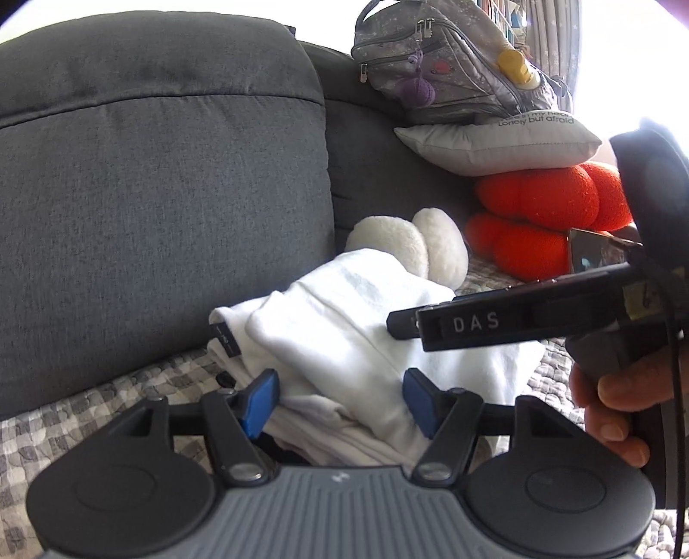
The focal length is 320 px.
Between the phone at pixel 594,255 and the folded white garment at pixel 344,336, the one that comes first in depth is the folded white garment.
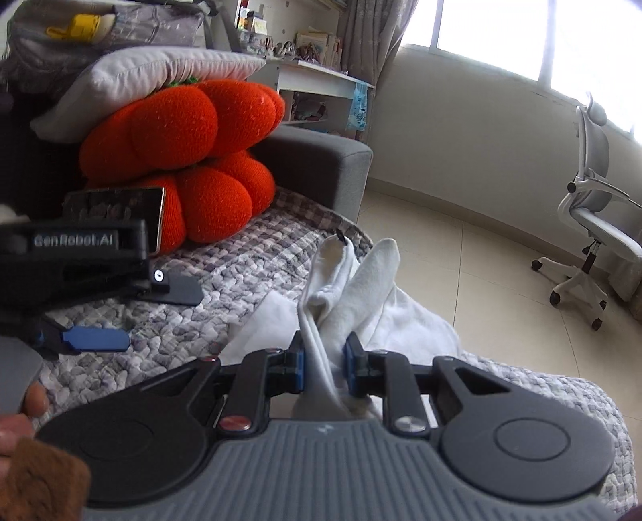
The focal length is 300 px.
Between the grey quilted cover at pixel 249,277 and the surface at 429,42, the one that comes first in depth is the grey quilted cover at pixel 249,277.
